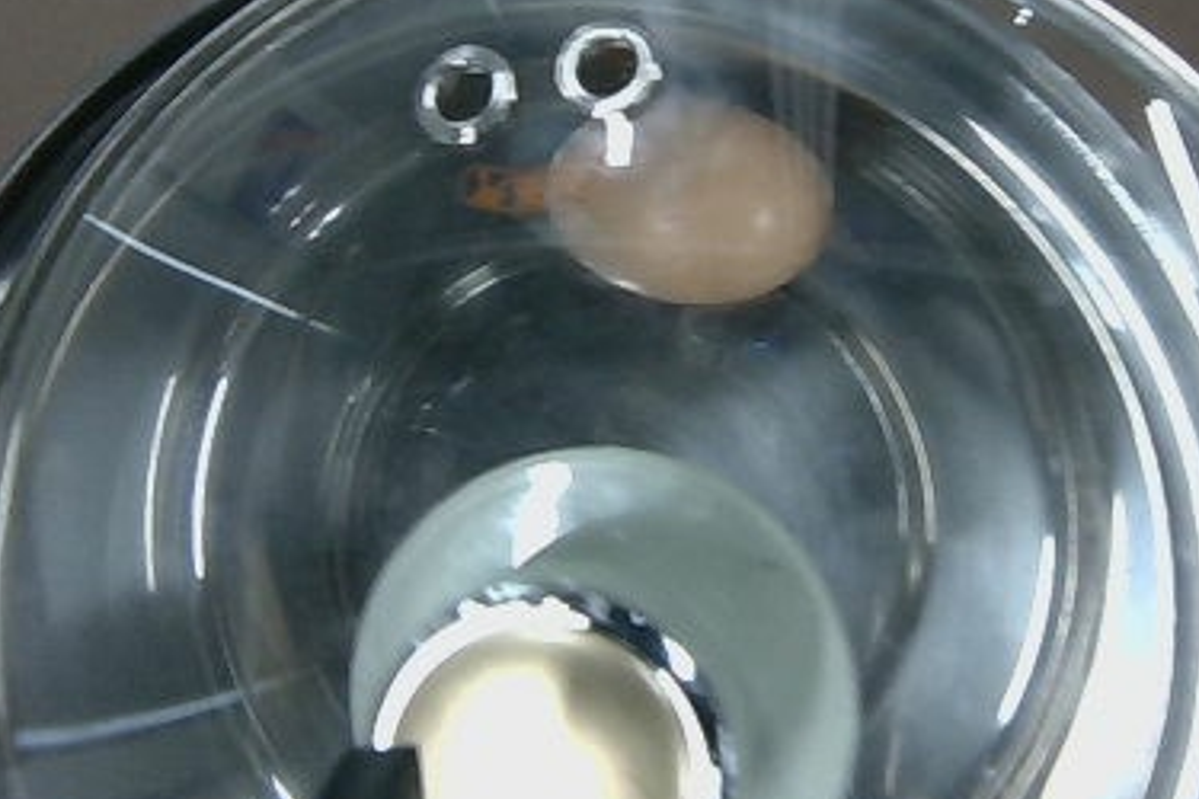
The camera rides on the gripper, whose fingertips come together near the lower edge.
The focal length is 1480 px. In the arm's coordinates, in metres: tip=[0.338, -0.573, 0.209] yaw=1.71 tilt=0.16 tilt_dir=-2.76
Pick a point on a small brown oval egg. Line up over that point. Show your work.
Small brown oval egg: pixel (695, 202)
Going straight down, the gripper lands at: (858, 690)
Error right in the image ≈ -0.029 m
Error up in the image ≈ 0.074 m
Image right, in the arm's axes = (cos(yaw), sin(yaw)) = (cos(1.71), sin(1.71)) = (-0.139, 0.990)
Image up, in the arm's axes = (-sin(yaw), cos(yaw)) = (-0.990, -0.139)
Move = error right × image right + error up × image up = -0.029 × (-0.139, 0.990) + 0.074 × (-0.990, -0.139) = (-0.069, -0.039) m
New position = tip + move = (0.338, -0.573) + (-0.069, -0.039) = (0.269, -0.612) m
Distance to move = √((-0.069)² + (-0.039)²) = 0.079 m
Lined up before the move (within 0.02 m)? 0.079 ≥ 0.02, so no
